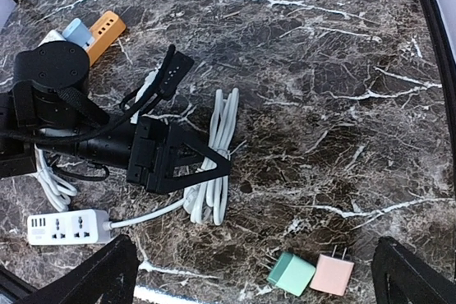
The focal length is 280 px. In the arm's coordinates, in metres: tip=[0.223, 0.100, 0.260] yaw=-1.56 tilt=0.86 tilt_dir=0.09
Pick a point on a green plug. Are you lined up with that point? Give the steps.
Green plug: pixel (292, 273)
Spot straight below the gripper: (277, 236)
Offset right in the image ≈ 0.018 m
Offset up in the image ≈ -0.044 m
Image right, in the arm's axes = (cos(yaw), sin(yaw)) = (cos(-1.56), sin(-1.56)) = (0.011, -1.000)
Image up, in the arm's axes = (-sin(yaw), cos(yaw)) = (1.000, 0.011)
Move = offset right · image right + offset up · image up = 0.018 · (0.011, -1.000) + (-0.044) · (1.000, 0.011) = (-0.044, -0.018) m
Goal = tip + move = (0.223, 0.100) + (-0.044, -0.018) = (0.179, 0.082) m
Distance to move = √((-0.044)² + (-0.018)²) = 0.048 m
Lined up (within 0.02 m)? 0.048 ≥ 0.02, so no
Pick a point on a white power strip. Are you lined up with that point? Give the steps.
White power strip: pixel (68, 228)
Spot straight below the gripper: (277, 236)
Offset right in the image ≈ -0.297 m
Offset up in the image ≈ -0.012 m (measured parallel to the ground, though from here the point appears above the landing spot)
Image right, in the arm's axes = (cos(yaw), sin(yaw)) = (cos(-1.56), sin(-1.56)) = (0.011, -1.000)
Image up, in the arm's axes = (-sin(yaw), cos(yaw)) = (1.000, 0.011)
Move = offset right · image right + offset up · image up = -0.297 · (0.011, -1.000) + (-0.012) · (1.000, 0.011) = (-0.015, 0.297) m
Goal = tip + move = (0.223, 0.100) + (-0.015, 0.297) = (0.208, 0.397) m
Distance to move = √((-0.015)² + 0.297²) = 0.297 m
Lined up (within 0.02 m)? 0.297 ≥ 0.02, so no
